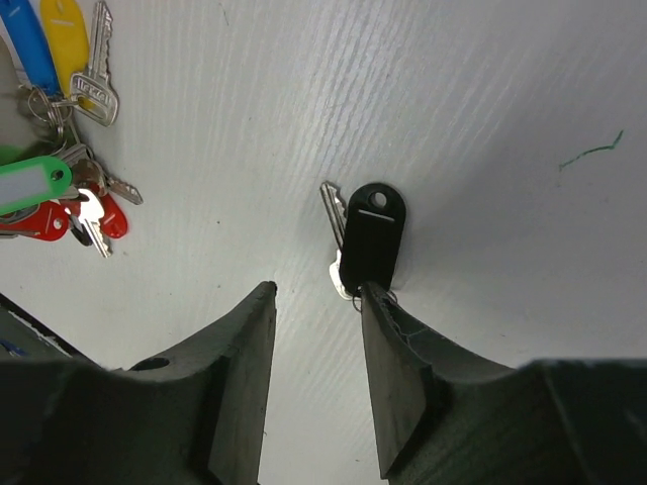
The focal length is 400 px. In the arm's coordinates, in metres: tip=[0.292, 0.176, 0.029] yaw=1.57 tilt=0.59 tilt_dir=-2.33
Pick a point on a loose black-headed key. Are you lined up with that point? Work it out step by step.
Loose black-headed key: pixel (372, 238)
Where the gripper would land: (335, 268)
Error right in the image ~ 0.014 m
Error up in the image ~ 0.017 m
Image right, in the arm's axes = (cos(yaw), sin(yaw)) = (cos(1.57), sin(1.57)) = (0.001, 1.000)
Image up, in the arm's axes = (-sin(yaw), cos(yaw)) = (-1.000, 0.001)
Move = error right * image right + error up * image up = 0.014 * (0.001, 1.000) + 0.017 * (-1.000, 0.001) = (-0.017, 0.014) m
Goal = tip + move = (0.292, 0.176) + (-0.017, 0.014) = (0.275, 0.190) m
Distance to move = sqrt((-0.017)**2 + 0.014**2) = 0.022 m
Lined up (within 0.02 m)? 0.022 >= 0.02, so no
